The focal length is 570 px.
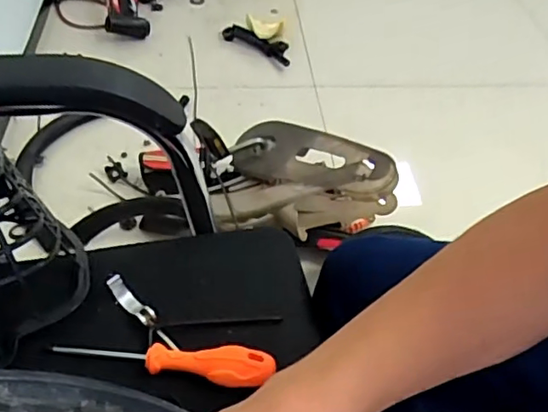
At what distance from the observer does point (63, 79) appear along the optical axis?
1.422ft

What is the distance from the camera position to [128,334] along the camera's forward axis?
501 mm

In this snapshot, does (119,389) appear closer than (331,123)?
Yes

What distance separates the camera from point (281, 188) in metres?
1.054

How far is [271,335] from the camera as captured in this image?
52.6 cm

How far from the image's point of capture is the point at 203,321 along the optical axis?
0.511 metres

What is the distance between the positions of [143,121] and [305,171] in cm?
60.4

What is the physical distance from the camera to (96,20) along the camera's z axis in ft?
5.377

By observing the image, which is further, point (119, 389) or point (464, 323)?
point (119, 389)

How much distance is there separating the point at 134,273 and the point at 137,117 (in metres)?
0.152

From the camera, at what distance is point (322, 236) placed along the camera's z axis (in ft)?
3.700

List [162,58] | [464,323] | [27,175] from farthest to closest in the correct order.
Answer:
1. [162,58]
2. [27,175]
3. [464,323]

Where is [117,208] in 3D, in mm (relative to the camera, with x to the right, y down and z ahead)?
(-305, 4, 1120)

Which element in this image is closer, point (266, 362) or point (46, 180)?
point (266, 362)

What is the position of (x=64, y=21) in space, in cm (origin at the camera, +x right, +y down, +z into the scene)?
(-62.2, -54.6, 169.7)

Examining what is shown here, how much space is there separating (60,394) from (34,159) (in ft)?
3.107

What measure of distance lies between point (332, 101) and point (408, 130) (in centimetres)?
27.1

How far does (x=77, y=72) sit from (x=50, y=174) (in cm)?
89.5

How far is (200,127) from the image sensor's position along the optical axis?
3.512 feet

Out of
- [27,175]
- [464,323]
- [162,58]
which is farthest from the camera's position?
[162,58]

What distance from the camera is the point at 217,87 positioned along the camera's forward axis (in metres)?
1.542

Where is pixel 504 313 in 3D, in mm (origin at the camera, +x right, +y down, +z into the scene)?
(122, 57, 303)

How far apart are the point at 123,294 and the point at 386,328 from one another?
301 millimetres
